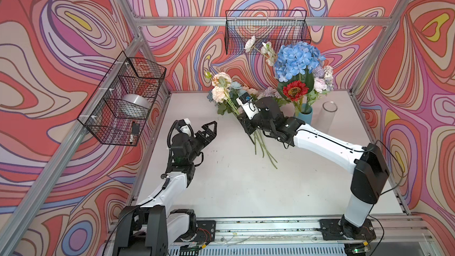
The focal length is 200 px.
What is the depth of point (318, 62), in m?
0.68
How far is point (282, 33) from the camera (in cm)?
100.6
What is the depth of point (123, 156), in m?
0.85
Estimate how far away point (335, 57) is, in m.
1.12
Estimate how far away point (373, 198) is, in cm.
47.2
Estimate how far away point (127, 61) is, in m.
0.83
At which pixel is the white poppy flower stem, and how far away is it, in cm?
(266, 50), 80.6 cm
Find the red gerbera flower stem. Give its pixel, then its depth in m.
(295, 91), 0.766 m
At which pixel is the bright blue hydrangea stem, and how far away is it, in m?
(295, 58), 0.673 m
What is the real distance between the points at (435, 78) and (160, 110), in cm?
132.4
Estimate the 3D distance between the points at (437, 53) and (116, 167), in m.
1.32
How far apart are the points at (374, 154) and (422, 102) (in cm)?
50.5
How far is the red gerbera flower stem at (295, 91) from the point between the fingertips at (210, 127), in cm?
39.4
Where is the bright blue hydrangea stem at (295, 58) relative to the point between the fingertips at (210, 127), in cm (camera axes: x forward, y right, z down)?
-18.4, 33.0, -25.4
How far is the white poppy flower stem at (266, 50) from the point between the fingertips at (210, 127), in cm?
40.5
